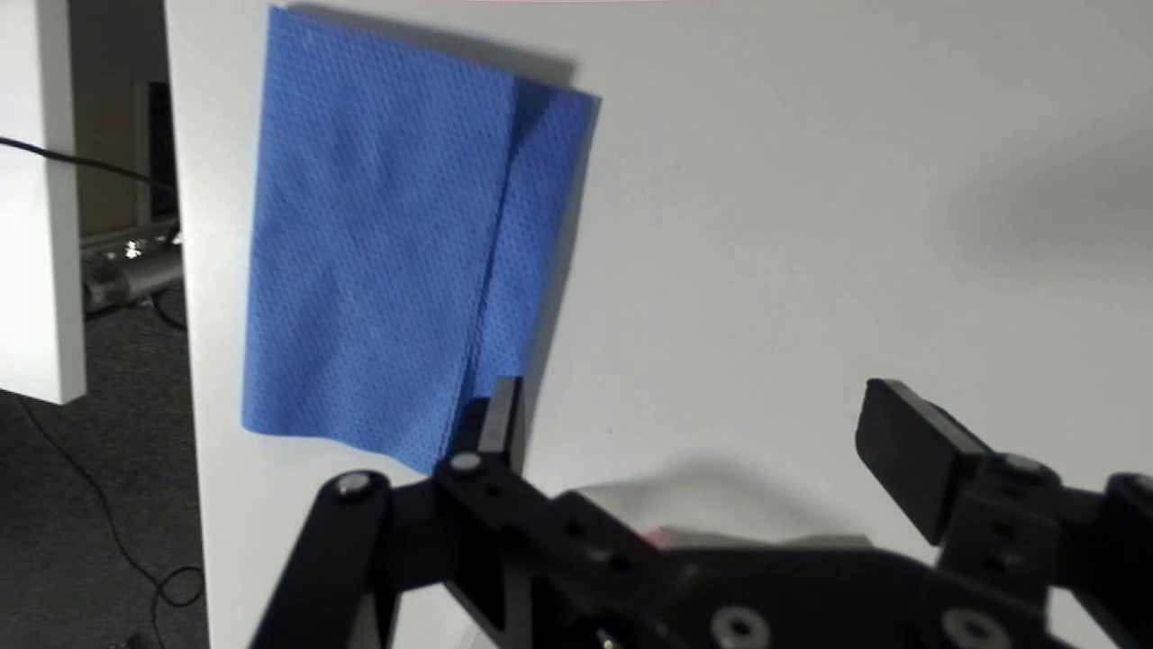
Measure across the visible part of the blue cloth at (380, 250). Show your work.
Physical span ≈ 13.1 cm
Edges: (255, 216), (541, 294)
Span in pixels = √((541 - 255)² + (294 - 216)²) = 296 px
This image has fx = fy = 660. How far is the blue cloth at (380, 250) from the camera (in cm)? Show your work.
Distance = focal length × physical span / span in pixels = 660 × 13.1 / 296 = 29.2 cm
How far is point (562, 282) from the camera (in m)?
0.295
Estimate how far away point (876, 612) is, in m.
0.088
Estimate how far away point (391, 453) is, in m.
0.334
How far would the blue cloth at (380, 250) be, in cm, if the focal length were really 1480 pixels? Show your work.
Distance = focal length × physical span / span in pixels = 1480 × 13.1 / 296 = 65.5 cm
